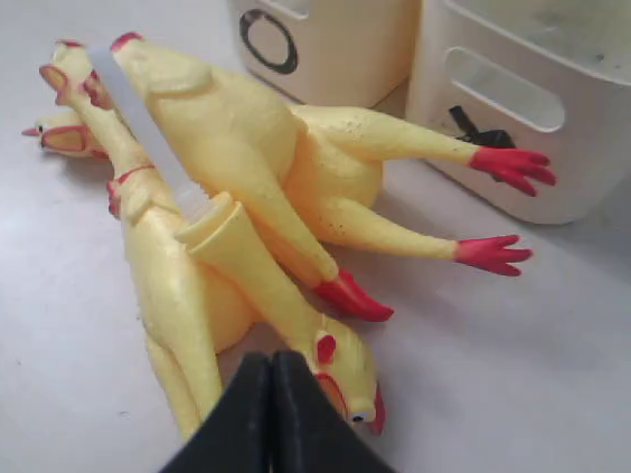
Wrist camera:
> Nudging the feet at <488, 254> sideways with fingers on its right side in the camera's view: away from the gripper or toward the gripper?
toward the gripper
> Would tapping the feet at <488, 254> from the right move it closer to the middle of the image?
yes
